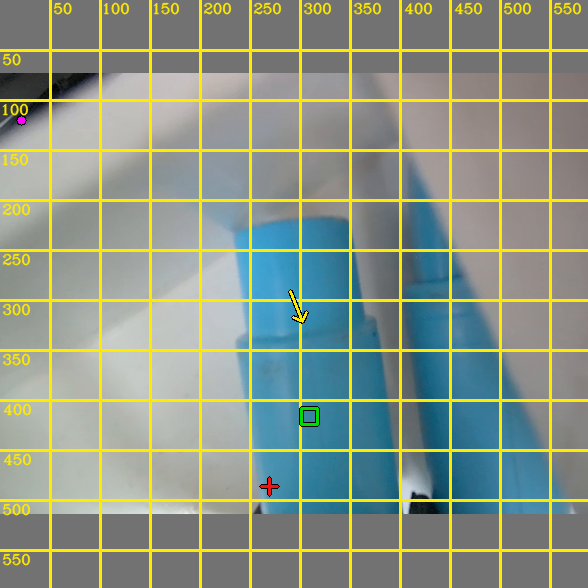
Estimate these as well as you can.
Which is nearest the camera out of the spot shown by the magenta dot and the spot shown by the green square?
Pretty sure it's the spot shown by the green square.

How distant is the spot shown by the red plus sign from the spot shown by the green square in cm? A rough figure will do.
approx 2 centimetres

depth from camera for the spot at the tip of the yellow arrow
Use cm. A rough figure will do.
The camera is 8 centimetres from the spot at the tip of the yellow arrow.

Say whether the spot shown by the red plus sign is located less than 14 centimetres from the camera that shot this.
Yes.

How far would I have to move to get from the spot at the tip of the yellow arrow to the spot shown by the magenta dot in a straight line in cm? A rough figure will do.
It's about 23 centimetres.

